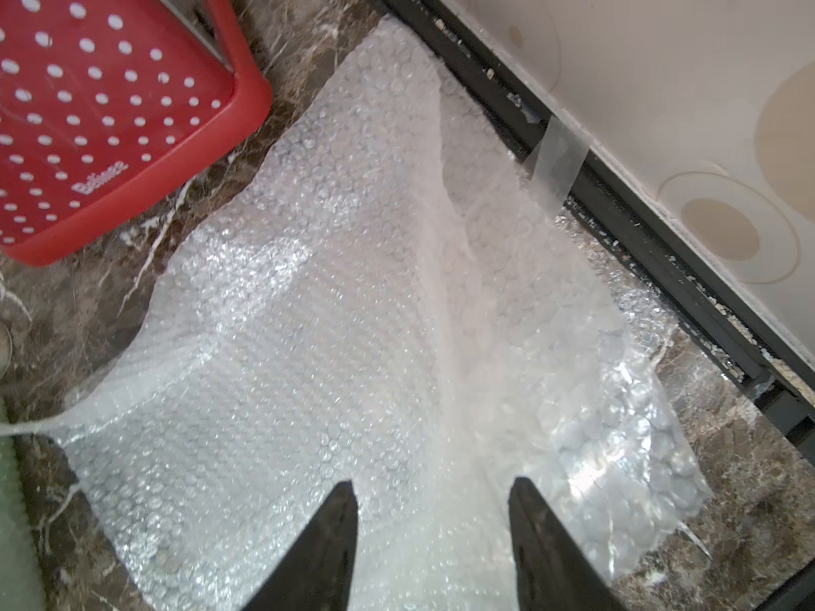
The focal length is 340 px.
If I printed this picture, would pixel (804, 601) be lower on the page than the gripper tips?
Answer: Yes.
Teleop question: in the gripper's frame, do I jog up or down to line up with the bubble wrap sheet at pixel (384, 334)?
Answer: It's down in the gripper's frame.
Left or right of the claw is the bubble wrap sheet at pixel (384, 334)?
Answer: Left.
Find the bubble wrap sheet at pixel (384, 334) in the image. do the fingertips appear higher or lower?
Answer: In the image, the fingertips appear lower than the bubble wrap sheet at pixel (384, 334).
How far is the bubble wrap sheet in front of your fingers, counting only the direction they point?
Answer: 17.4 centimetres more.
